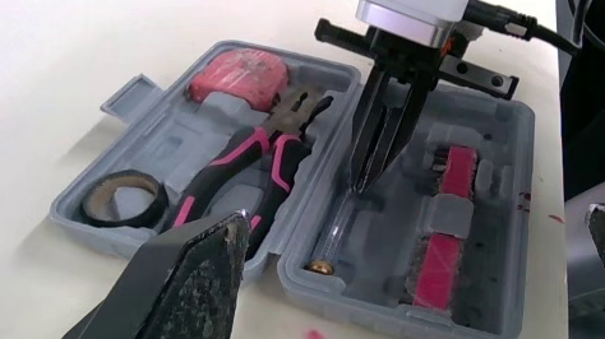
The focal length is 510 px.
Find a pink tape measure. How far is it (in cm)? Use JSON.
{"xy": [239, 77], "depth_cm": 33.8}
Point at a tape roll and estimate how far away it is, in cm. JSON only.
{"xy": [124, 201], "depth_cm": 26.1}
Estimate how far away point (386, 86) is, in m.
0.274
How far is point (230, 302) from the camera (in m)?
0.093
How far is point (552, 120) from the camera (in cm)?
36.6
